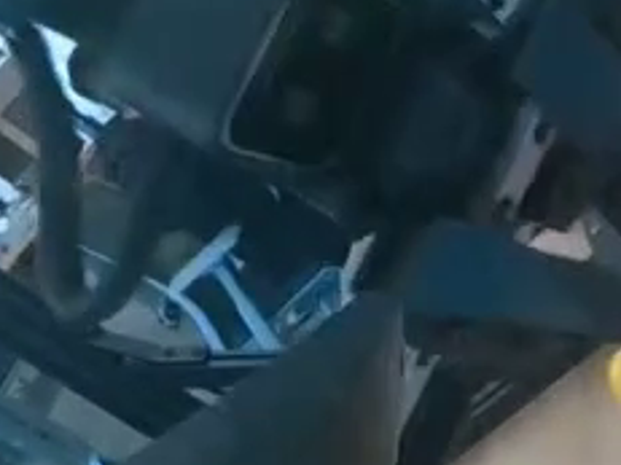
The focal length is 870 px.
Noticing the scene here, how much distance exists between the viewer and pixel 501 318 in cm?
19.2

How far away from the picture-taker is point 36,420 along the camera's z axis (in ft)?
12.86

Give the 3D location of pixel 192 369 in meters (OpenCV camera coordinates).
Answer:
(-0.083, 0.100, 0.678)

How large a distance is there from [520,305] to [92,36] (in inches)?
4.16

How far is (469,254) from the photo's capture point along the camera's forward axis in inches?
7.56

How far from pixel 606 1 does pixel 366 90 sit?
0.184 feet

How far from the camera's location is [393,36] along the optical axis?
0.19 metres

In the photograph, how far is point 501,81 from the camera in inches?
7.87

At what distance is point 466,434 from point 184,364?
21.9 cm

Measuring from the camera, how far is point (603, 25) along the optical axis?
0.18 meters

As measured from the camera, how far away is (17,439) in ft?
12.77

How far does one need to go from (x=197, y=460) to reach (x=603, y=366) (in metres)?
0.58

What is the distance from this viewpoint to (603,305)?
0.18m

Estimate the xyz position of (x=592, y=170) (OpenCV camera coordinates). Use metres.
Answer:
(0.070, -0.015, 0.209)

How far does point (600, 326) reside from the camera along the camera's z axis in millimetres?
185

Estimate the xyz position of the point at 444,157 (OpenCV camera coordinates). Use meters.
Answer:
(0.031, -0.017, 0.198)
